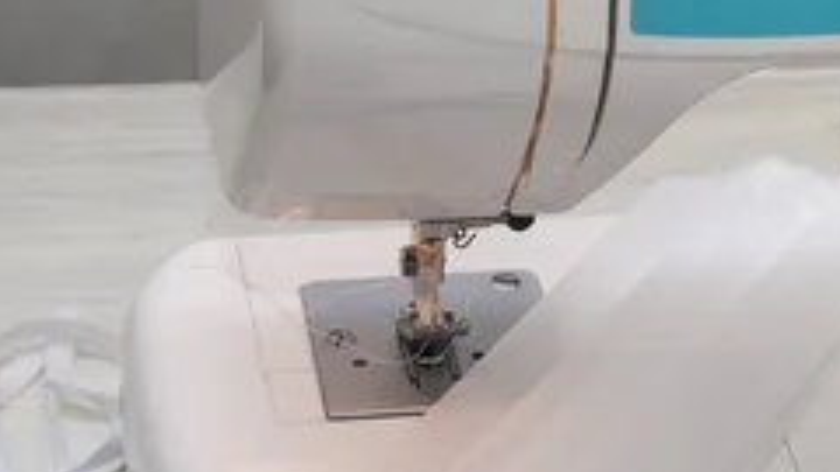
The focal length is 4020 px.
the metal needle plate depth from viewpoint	1153 millimeters.
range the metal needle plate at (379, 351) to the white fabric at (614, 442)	81 millimeters.
